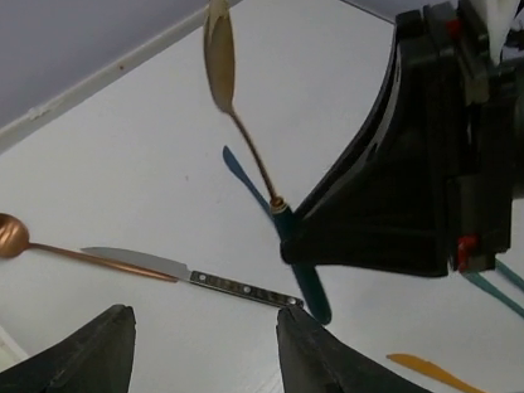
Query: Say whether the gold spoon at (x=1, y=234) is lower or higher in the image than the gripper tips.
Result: The gold spoon at (x=1, y=234) is higher in the image.
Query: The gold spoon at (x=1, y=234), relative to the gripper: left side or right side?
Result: Left, I think.
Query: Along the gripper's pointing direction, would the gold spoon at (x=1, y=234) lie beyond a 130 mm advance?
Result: yes
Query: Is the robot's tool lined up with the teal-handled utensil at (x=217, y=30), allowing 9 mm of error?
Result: no
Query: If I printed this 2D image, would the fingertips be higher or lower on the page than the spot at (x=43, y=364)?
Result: The fingertips are higher in the 2D image.
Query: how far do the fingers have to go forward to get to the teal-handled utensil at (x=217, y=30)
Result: Around 0.128 m to go.
